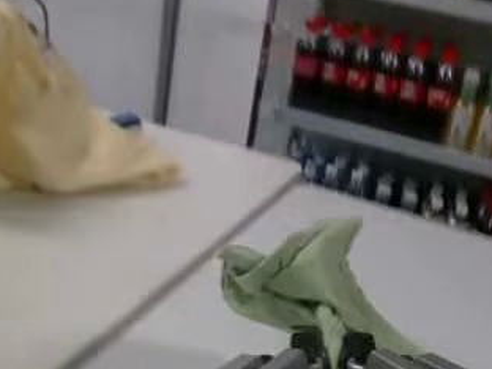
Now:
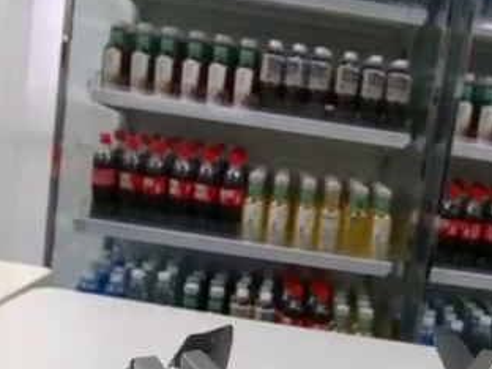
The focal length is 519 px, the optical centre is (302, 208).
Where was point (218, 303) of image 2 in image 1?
[410, 209]
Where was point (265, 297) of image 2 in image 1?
[462, 210]
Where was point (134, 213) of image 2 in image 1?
[334, 107]
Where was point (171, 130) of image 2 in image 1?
[373, 17]
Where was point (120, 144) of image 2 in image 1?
[324, 31]
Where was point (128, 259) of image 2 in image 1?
[317, 153]
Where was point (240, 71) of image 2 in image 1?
out of view
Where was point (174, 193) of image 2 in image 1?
[379, 89]
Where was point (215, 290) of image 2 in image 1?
[408, 197]
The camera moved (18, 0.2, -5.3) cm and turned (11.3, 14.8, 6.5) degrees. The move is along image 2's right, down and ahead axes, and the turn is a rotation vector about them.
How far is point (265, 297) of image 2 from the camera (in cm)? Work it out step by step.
Same point in image 1: (462, 210)
Lens distortion: small
With the camera's turn undone = (462, 210) rotated by (-11.3, -14.8, -6.5) degrees = (330, 301)
Disparity in x = 330 - 265 = 65 px
Pixels from centre = 330 - 302 = 28 px
Depth = (focal length * move right - pixels from centre * move ahead) / disparity = (519 * 18 - 28 * (-5.3)) / 65 = (9342 - (-148.4)) / 65 = 9490.4 / 65 = 146.0 cm
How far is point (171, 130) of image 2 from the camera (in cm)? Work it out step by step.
Same point in image 1: (373, 17)
Lens distortion: small
With the camera's turn undone = (373, 17) rotated by (-11.3, -14.8, -6.5) degrees = (222, 128)
Disparity in x = 222 - 171 = 51 px
Pixels from centre = 222 - 302 = -80 px
Depth = (focal length * move right - pixels from centre * move ahead) / disparity = (519 * 18 - (-80) * (-5.3)) / 51 = (9342 - 424) / 51 = 8918 / 51 = 174.9 cm
